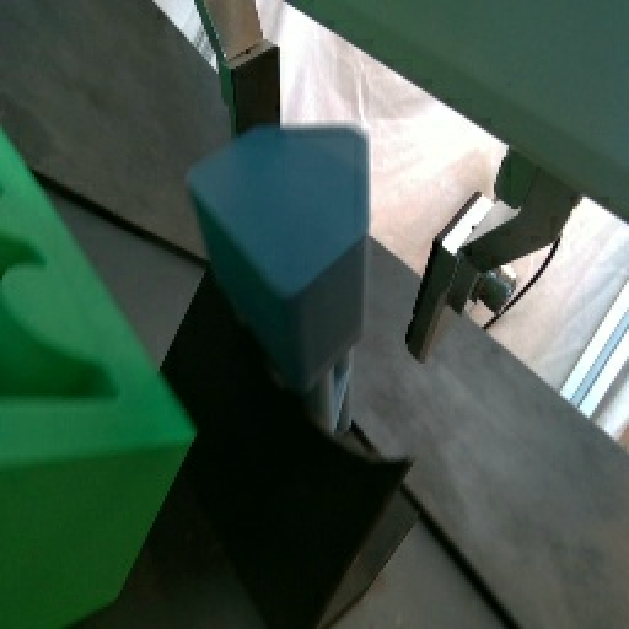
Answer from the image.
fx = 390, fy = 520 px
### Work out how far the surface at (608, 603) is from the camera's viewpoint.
0.302 m.

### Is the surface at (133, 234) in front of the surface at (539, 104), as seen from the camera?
No.

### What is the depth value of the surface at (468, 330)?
0.457 m.

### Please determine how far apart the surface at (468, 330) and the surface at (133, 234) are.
0.380 m.

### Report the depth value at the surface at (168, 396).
0.114 m.

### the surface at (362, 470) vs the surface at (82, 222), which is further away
The surface at (82, 222).

